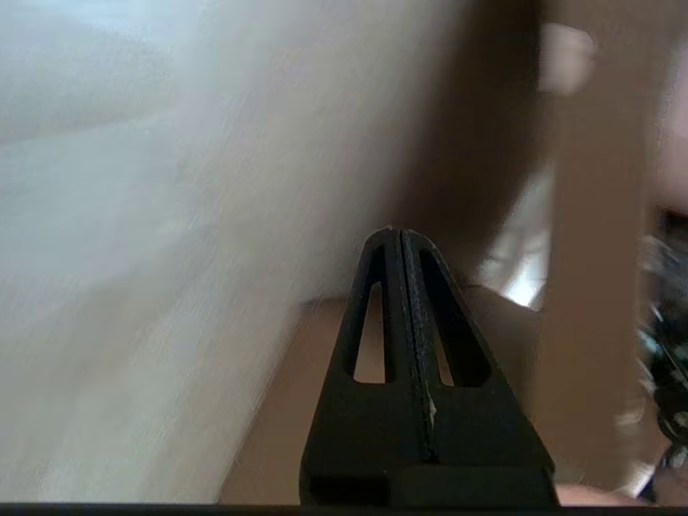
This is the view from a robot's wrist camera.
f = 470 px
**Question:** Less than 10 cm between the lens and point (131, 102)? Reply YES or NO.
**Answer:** NO.

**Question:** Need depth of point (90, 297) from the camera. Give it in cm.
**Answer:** Somewhere near 16.5 cm.

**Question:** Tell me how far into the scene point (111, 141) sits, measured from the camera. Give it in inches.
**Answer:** I'd estimate 5.8 in.

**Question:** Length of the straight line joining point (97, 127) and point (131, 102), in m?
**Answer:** Just about 0.013 m.

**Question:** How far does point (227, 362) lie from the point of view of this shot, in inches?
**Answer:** The camera is 9.5 in from point (227, 362).

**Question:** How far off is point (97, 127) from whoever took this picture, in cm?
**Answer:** 14.1 cm or so.

